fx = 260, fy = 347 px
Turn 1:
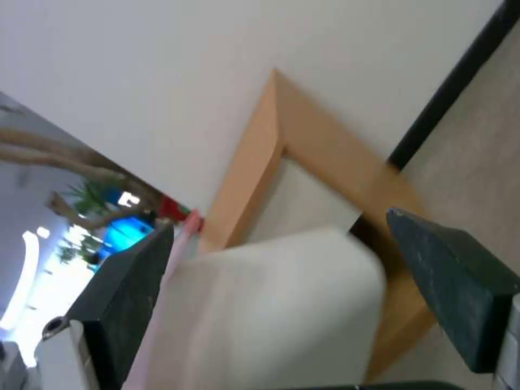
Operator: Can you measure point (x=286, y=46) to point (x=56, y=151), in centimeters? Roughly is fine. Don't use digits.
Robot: ninety-seven centimetres
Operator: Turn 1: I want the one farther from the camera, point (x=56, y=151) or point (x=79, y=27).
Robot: point (x=56, y=151)
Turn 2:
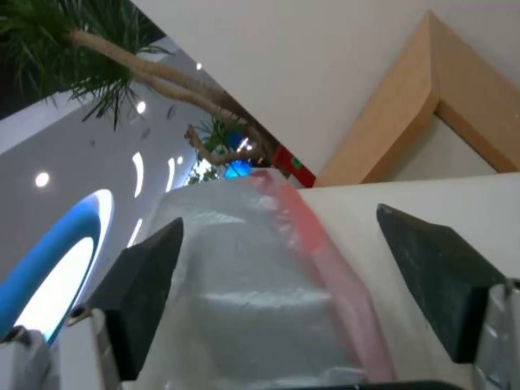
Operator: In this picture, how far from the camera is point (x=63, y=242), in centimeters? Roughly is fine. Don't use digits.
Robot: three hundred ten centimetres
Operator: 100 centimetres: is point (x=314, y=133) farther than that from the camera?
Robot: no
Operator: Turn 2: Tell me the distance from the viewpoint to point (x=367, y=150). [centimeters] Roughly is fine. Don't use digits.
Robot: forty-two centimetres
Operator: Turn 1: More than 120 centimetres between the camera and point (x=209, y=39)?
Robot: no
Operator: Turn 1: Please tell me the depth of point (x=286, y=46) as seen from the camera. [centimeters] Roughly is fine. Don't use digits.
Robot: sixty-six centimetres
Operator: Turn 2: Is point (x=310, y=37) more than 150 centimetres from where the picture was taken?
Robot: no
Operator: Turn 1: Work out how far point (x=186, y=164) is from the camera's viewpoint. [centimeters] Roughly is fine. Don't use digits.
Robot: seventy-nine centimetres
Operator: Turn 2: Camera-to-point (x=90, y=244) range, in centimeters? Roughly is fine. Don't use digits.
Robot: three hundred forty-four centimetres
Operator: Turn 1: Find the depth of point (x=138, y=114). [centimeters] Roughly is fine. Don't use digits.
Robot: seventy-three centimetres
